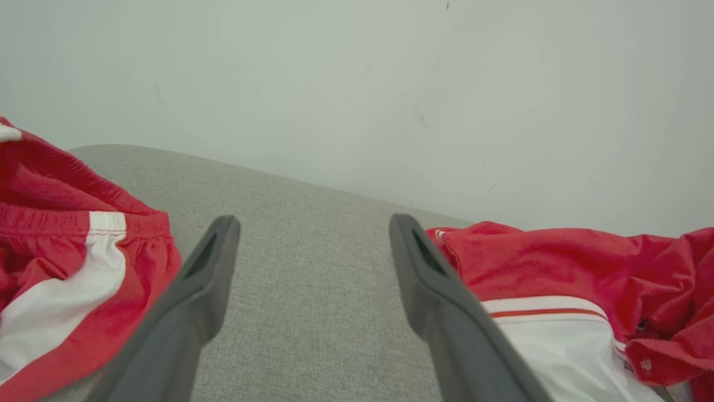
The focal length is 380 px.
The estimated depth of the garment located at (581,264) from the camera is 31.8 centimetres.
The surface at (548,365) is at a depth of 25.9 centimetres.
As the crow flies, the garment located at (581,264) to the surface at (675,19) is 46.4 centimetres.
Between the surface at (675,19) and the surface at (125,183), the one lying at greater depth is the surface at (675,19).
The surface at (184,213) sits 31.9 centimetres from the camera.
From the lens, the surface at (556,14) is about 53.6 centimetres away.
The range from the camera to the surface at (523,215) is 69.0 centimetres.
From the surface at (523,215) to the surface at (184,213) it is 56.8 centimetres.
